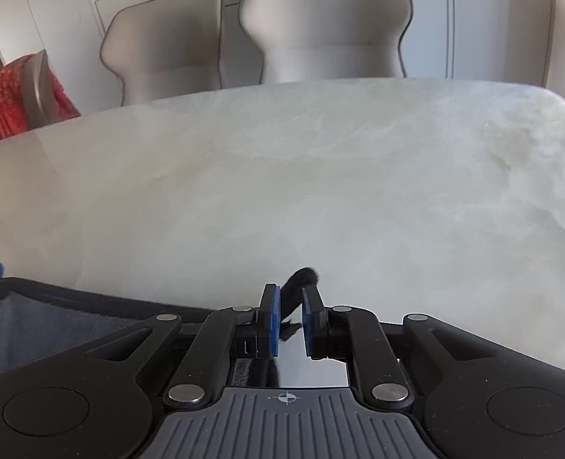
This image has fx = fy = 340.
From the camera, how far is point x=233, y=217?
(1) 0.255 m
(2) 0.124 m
(1) 0.255 m
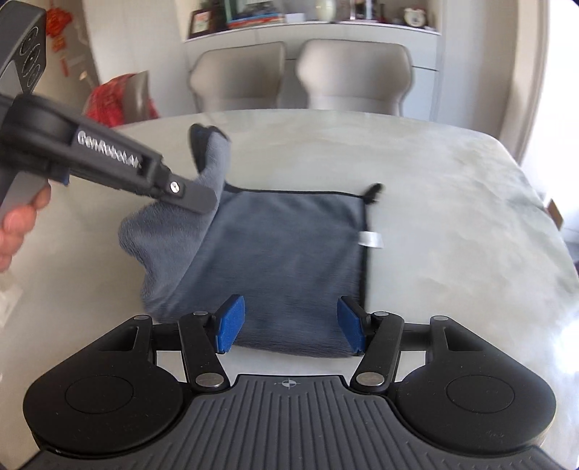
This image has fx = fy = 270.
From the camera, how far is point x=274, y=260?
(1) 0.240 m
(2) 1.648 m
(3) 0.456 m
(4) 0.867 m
(1) 0.240 m
